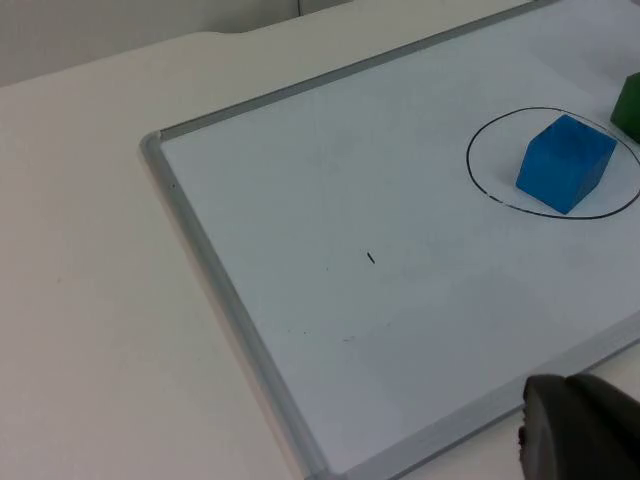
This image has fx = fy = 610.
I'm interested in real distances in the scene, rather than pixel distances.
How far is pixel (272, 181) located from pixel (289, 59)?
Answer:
192 mm
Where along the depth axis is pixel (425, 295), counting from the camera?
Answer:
462 mm
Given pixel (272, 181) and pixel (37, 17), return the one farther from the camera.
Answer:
pixel (37, 17)
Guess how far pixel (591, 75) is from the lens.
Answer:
628 mm
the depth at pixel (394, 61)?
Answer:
661 mm
